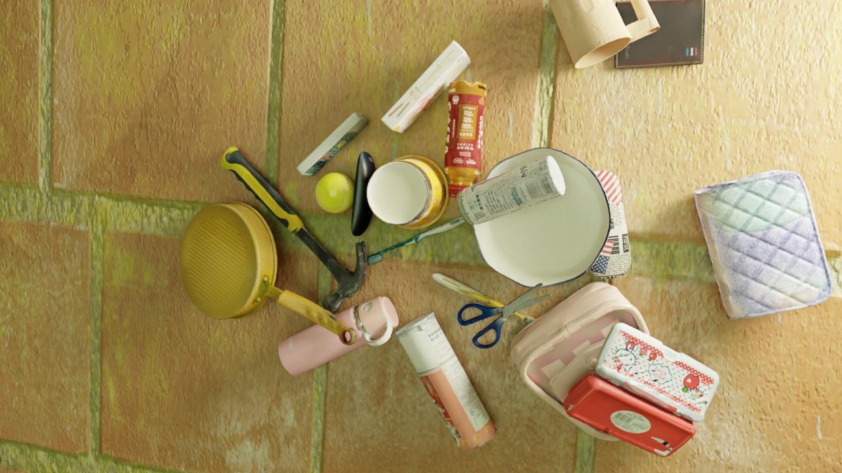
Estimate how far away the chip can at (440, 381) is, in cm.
95.4
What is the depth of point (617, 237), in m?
0.88
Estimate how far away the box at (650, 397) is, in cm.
85.8
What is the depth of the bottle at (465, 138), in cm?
92.4
